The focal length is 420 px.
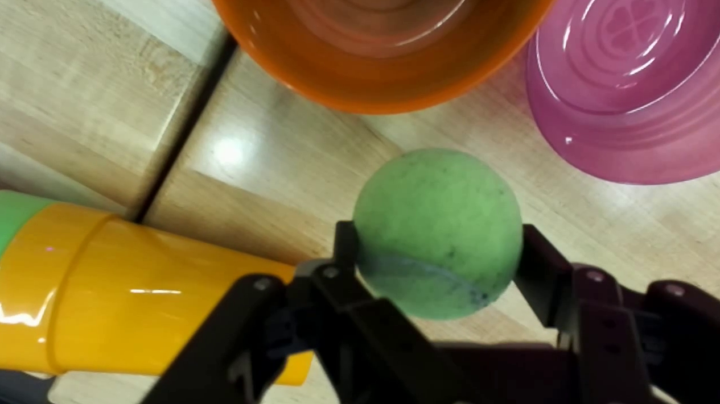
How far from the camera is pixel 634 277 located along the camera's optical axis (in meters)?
0.260

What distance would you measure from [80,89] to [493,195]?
21.7 centimetres

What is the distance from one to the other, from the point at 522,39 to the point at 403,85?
44 mm

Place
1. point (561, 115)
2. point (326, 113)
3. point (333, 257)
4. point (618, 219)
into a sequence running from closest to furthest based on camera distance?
point (333, 257) → point (561, 115) → point (326, 113) → point (618, 219)

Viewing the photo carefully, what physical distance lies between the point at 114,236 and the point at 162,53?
96mm

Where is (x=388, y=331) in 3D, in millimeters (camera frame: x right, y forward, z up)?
(6, 89, -28)

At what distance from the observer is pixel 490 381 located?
83mm

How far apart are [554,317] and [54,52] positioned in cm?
25.7

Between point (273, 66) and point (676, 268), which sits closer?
point (273, 66)

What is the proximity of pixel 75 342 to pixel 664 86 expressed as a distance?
0.304m

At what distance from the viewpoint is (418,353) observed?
8.2cm

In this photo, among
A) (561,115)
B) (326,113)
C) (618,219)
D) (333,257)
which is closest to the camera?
(333,257)

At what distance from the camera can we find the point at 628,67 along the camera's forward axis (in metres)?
0.195

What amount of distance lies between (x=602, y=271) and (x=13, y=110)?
0.290 metres

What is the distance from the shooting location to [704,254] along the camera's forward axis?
0.250 m

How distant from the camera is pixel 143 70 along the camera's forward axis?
0.215m

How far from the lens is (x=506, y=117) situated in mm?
216

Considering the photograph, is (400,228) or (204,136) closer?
(400,228)

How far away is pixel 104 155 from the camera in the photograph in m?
0.240

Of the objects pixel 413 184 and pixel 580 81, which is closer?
pixel 413 184

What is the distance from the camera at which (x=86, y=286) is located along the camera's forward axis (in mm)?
197

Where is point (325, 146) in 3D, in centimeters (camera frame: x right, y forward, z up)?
(-1.9, 22.9, 3.1)

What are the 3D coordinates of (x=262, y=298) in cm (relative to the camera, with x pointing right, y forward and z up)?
(-2.5, 10.6, -2.4)
